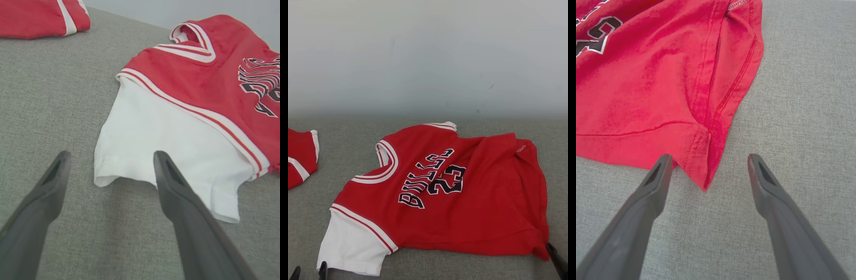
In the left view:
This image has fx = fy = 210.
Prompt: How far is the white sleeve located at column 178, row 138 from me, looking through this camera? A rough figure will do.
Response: around 6 in

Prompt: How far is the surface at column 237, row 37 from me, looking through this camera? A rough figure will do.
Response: around 12 in

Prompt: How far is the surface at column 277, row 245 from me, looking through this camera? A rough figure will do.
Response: around 6 in

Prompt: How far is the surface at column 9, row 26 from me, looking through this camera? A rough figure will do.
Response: around 8 in

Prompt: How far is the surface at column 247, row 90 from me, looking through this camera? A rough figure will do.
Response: around 9 in

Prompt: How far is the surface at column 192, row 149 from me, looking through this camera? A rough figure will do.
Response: around 6 in

